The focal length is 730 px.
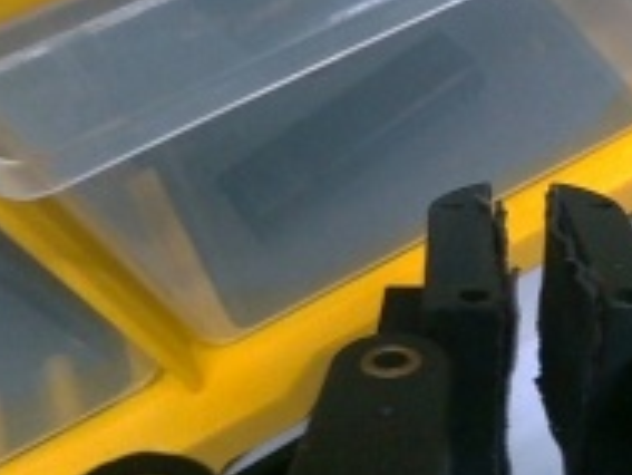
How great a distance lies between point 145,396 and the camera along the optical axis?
14.5 cm

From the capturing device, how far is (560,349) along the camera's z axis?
0.265 feet

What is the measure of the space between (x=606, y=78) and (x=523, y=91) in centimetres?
2.0

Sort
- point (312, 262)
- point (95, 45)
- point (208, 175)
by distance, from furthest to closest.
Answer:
point (312, 262) → point (208, 175) → point (95, 45)

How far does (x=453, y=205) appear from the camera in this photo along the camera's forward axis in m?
0.104

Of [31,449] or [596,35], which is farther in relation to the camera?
[31,449]

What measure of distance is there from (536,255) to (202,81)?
0.291ft

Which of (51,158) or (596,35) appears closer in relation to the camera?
(51,158)

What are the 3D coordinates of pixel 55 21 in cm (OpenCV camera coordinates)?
(-2.5, -2.1, 7.7)

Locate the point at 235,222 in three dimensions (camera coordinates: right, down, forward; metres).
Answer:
(-0.012, -0.002, 0.117)

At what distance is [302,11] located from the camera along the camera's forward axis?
0.083 metres

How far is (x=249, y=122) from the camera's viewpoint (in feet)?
0.336

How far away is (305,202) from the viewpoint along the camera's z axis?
4.74 inches

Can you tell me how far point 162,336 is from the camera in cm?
13.0

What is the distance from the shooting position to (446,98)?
0.114 metres

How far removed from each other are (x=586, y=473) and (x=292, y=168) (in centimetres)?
6.1

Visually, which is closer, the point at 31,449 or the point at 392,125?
the point at 392,125

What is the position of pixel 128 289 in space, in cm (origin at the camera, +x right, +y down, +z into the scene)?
(-2.8, 0.8, 11.9)

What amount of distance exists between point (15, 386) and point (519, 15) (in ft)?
0.331

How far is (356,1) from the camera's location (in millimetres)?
84

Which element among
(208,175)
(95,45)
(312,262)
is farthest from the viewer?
(312,262)

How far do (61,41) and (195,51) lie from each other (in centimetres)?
1.3

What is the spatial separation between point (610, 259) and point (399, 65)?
44mm
